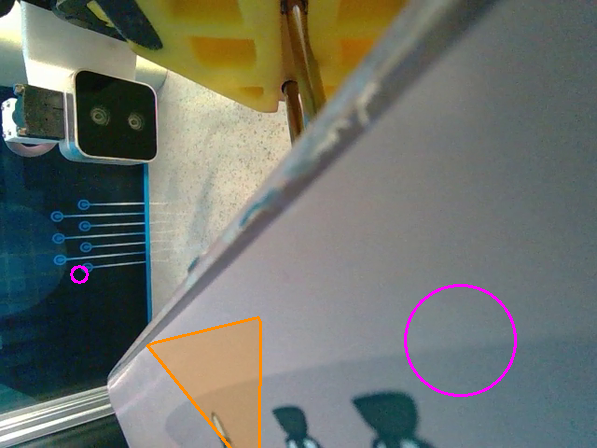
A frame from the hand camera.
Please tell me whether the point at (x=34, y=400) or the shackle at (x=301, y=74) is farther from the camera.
The point at (x=34, y=400) sits farther back.
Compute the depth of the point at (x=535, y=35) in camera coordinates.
Depth: 0.037 m.
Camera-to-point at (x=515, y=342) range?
0.045 m from the camera.
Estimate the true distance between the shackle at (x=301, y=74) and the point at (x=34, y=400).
My estimate is 0.783 m.
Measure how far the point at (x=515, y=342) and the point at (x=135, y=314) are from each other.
Straight line: 0.745 m.
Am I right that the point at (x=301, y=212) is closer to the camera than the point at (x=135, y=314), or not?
Yes.
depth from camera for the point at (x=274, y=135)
0.257 m or so.
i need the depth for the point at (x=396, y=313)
Roughly 0.056 m.
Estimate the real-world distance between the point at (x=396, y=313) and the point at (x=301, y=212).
approx 0.023 m
